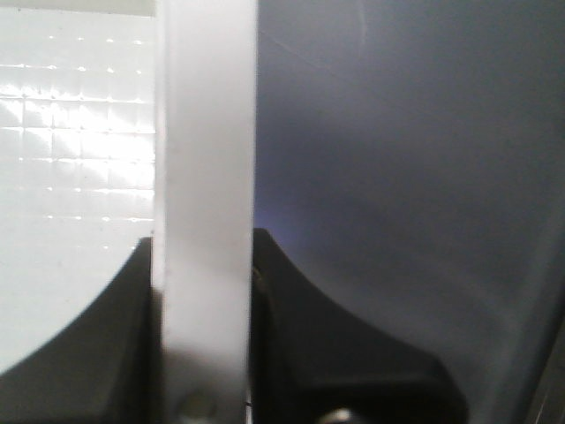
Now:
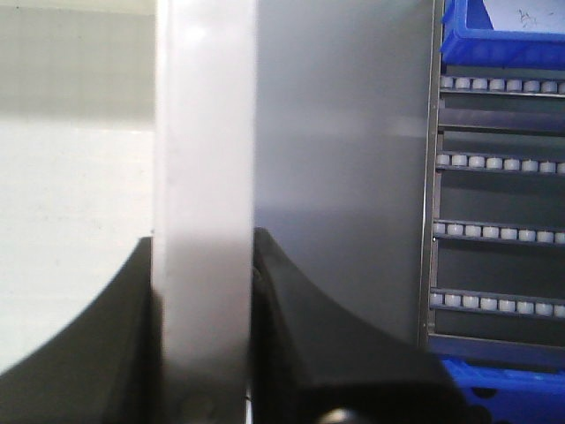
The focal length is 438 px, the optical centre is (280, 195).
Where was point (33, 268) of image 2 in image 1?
[35, 273]
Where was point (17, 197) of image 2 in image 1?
[19, 201]
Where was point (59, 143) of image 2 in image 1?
[61, 148]
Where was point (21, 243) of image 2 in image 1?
[23, 247]
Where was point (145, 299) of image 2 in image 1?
on the gripper
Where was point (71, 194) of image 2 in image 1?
[73, 199]
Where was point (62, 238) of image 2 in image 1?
[64, 242]
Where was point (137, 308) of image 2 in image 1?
on the gripper
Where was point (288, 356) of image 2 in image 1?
on the gripper
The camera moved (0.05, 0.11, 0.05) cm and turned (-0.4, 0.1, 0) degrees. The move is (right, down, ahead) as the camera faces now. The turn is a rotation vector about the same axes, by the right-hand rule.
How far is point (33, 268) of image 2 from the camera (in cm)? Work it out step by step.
In image 1: (35, 273)
Lens distortion: small
Without the rotation = (35, 273) rotated by (0.4, -0.1, 0) degrees = (34, 270)
Shift in y = 270 - 268 = 2 px, too small to triangulate
Estimated depth ≈ 28.4 cm
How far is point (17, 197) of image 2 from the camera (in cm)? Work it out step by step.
In image 1: (19, 201)
Lens distortion: small
Without the rotation = (19, 201) rotated by (0.4, -0.1, 0) degrees = (18, 198)
Shift in x = 18 - 17 = 1 px, too small to triangulate
Estimated depth ≈ 28.5 cm
